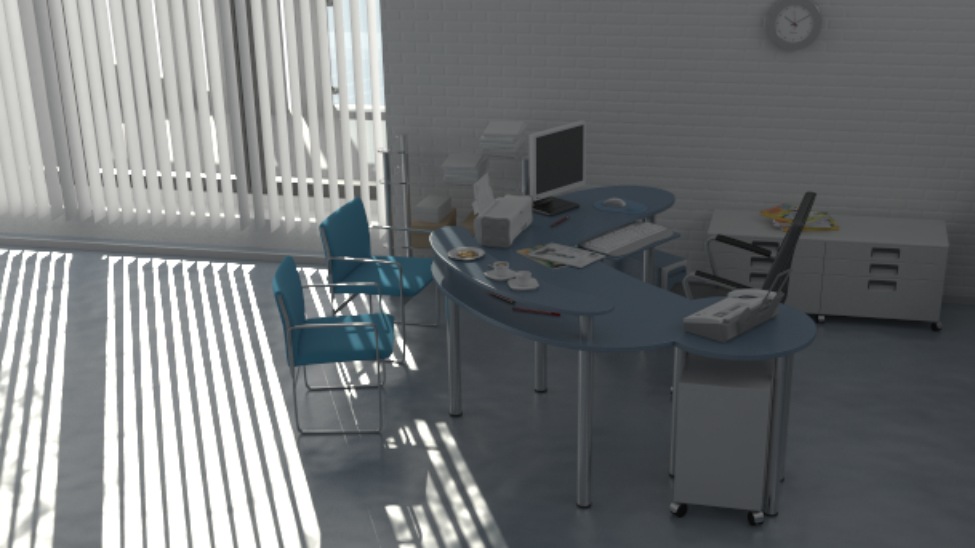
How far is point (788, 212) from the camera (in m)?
7.640
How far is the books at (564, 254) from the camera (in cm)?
647.4
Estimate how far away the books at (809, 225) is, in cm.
765.1
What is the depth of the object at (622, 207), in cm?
713.0
